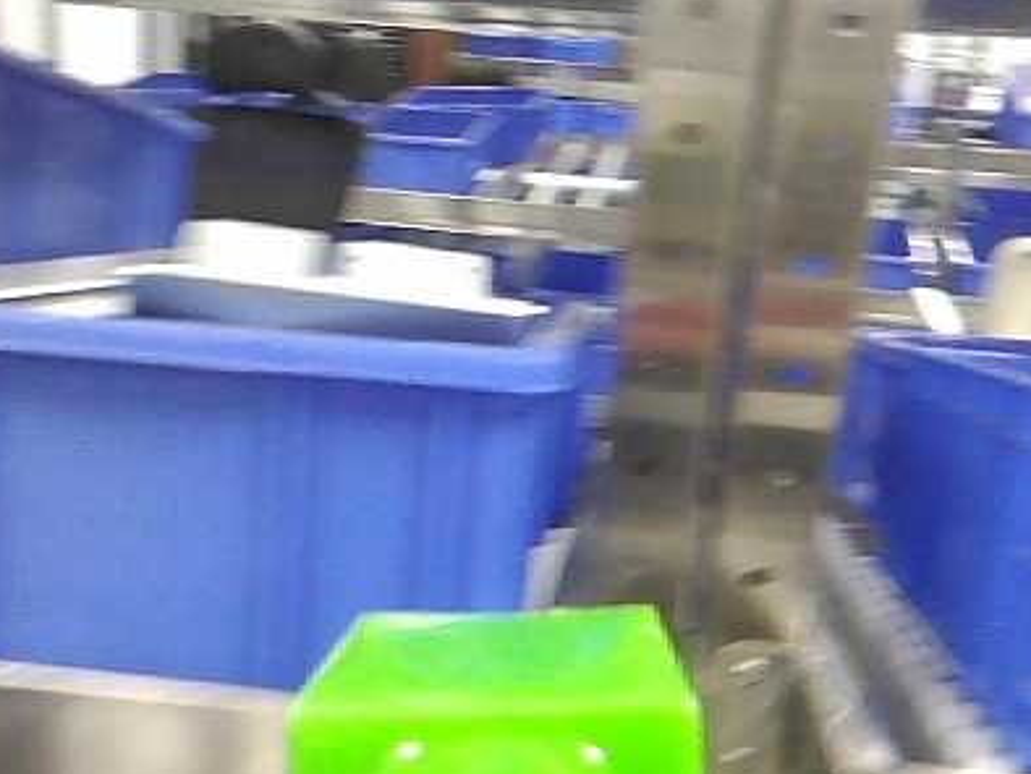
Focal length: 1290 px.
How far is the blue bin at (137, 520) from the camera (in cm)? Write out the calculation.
True span ≈ 15.2 cm
Opposite edges: (131, 669), (146, 319)
Span in pixels = sqrt((146 - 131)^2 + (669 - 319)^2) = 350 px
Distance = focal length * true span / span in pixels = 1290 * 15.2 / 350 = 56.0 cm
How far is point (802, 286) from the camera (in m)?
0.566
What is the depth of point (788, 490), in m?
0.592
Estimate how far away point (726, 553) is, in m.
0.606
